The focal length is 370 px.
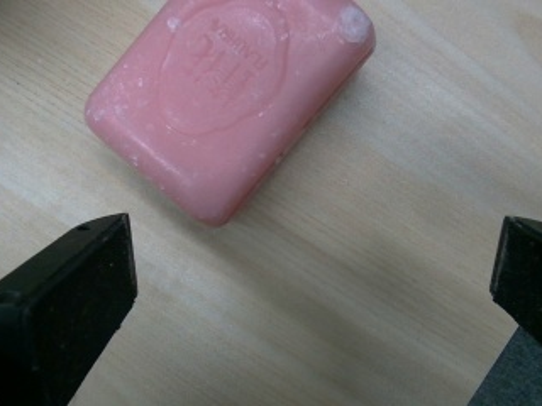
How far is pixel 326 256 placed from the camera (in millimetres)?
136

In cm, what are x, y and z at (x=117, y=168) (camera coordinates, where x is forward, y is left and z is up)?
(13.8, 5.7, 1.3)

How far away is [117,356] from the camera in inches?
5.55

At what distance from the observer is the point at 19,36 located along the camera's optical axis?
0.138 meters

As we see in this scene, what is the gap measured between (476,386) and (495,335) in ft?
0.066

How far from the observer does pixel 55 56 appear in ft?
0.452

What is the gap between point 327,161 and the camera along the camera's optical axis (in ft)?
0.442

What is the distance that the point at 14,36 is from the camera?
138 mm

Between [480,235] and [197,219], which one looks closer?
[197,219]

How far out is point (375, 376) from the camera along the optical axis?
5.40 inches

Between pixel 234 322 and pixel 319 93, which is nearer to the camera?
pixel 319 93

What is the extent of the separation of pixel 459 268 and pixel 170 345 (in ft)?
0.368

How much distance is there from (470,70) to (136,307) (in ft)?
0.496

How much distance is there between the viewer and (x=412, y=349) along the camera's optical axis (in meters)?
0.136

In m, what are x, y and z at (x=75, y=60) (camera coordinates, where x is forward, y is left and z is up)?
(0.137, 0.072, 0.053)

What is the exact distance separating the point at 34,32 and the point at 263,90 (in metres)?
0.097

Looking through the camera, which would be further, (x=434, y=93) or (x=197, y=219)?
(x=434, y=93)
